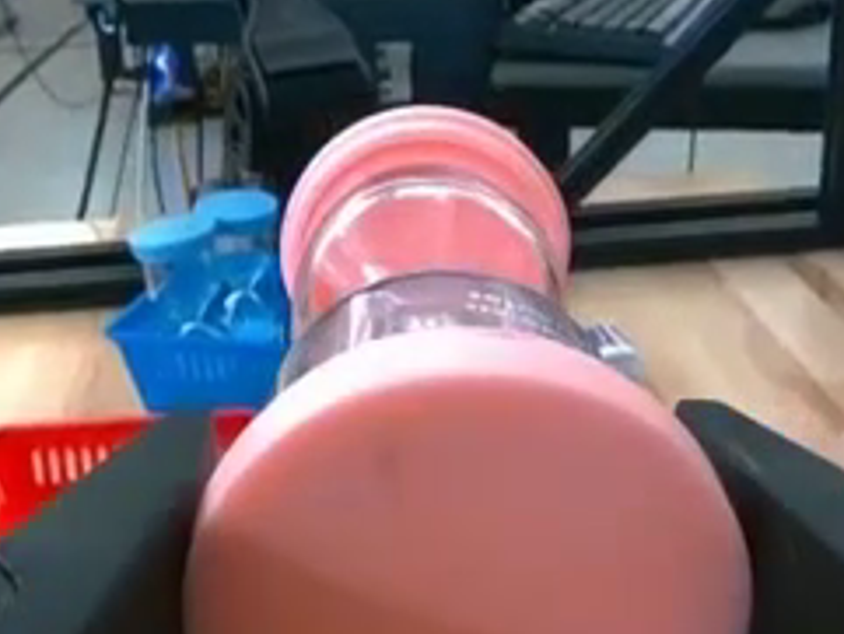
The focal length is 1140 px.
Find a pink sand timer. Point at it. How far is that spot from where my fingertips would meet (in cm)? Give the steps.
Where the fingertips would meet: pixel (451, 450), depth ≈ 11.0 cm
Pink sand timer: pixel (471, 558), depth ≈ 8.0 cm
Ahead = object depth - fingertip depth = 8.0 - 11.0 = -3.0 cm
Right of the fingertips ≈ -0.1 cm
Down from the fingertips ≈ 0.3 cm
Straight-line distance = sqrt(ahead^2 + right^2 + down^2) = sqrt((-3.0)^2 + (-0.1)^2 + 0.3^2) = 3.0 cm
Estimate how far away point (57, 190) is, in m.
3.60
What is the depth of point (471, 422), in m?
0.08
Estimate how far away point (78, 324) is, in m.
0.71
